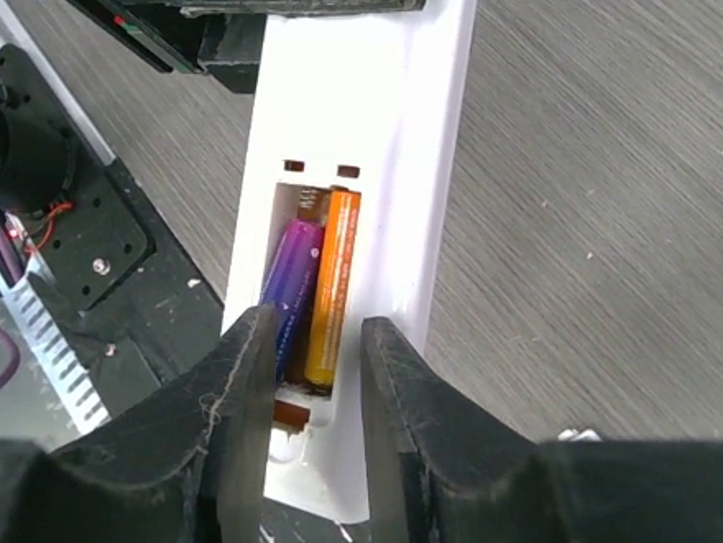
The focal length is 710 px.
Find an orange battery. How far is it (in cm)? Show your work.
Pixel: (342, 224)
Edge pixels: (317, 385), (347, 191)
Span in pixels = √((347 − 317)² + (385 − 191)²) = 196 px
Actual span ≈ 4.3 cm
Distance = focal length × actual span / span in pixels = 710 × 4.3 / 196 = 15.6 cm
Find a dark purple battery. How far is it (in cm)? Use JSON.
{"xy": [288, 290], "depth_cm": 15.4}
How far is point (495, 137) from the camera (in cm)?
38.0
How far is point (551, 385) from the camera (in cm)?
35.5
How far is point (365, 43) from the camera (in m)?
0.15
